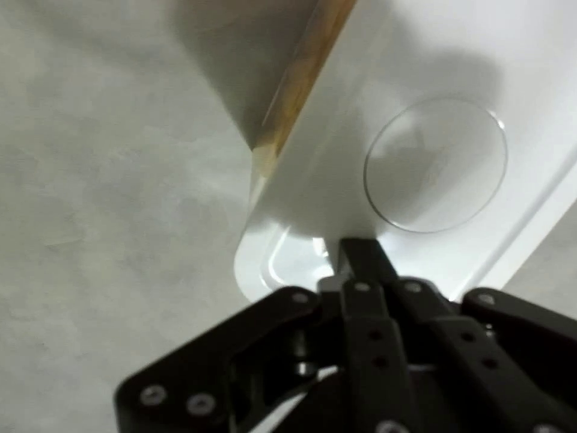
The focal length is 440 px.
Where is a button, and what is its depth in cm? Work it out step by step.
Position in the image: (436, 165)
Opposite edges: (391, 223), (478, 107)
Apparent span = √((478 − 391)² + (223 − 107)²) = 145 px
True span ≈ 5.0 cm
Distance = focal length × true span ÷ apparent span = 440 × 5.0 ÷ 145 = 15.2 cm
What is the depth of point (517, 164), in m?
0.163
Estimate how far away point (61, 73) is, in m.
0.289
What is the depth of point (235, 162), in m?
0.321
